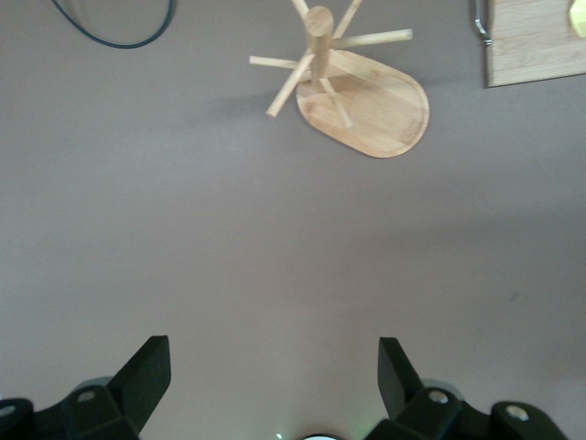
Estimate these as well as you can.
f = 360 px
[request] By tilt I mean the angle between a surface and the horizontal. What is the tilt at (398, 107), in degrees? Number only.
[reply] 0
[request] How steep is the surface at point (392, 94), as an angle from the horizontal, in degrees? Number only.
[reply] 0
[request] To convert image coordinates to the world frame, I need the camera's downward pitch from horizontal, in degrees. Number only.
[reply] 79
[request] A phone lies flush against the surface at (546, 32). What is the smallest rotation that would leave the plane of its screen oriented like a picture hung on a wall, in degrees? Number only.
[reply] 89
